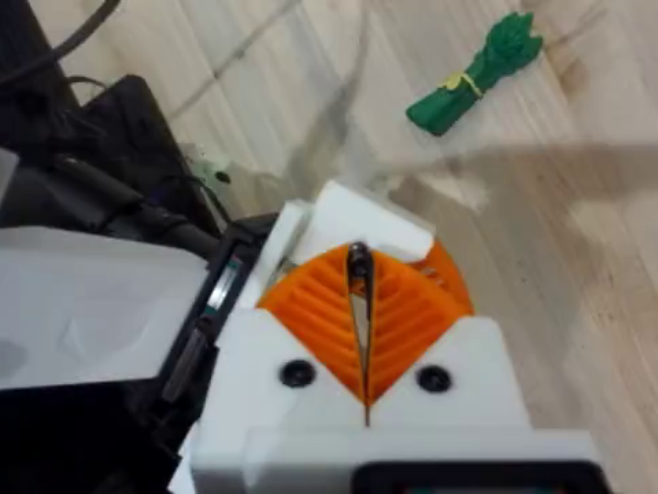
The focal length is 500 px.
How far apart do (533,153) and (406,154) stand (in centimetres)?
9.1

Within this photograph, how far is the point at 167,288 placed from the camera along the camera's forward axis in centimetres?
20.4

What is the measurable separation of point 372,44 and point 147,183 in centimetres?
21.4

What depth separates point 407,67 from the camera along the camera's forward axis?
36.5cm

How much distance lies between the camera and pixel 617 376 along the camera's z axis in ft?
1.166

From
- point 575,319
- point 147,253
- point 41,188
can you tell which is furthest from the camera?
point 575,319

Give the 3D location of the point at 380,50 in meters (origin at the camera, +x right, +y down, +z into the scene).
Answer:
(0.038, -0.147, 0.369)

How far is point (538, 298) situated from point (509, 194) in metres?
0.080

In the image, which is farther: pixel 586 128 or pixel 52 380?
pixel 586 128

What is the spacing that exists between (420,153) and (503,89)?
2.87 inches

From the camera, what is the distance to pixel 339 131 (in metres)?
0.389

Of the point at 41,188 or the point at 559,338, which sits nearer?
the point at 41,188

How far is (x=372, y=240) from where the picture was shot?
0.210 meters

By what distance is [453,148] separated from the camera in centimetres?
36.4

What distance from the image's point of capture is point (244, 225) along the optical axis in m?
0.213

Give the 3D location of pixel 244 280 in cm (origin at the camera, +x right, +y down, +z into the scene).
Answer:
(-3.5, 1.4, 21.0)

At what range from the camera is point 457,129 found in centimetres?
36.2

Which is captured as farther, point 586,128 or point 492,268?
point 492,268

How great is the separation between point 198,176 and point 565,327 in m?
0.317

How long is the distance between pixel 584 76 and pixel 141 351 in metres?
0.320

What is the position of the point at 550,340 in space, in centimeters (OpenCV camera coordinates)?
(16.5, 7.0, 36.6)

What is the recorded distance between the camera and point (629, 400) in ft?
1.168

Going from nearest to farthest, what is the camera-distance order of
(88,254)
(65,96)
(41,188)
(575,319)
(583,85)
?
(88,254)
(41,188)
(583,85)
(575,319)
(65,96)
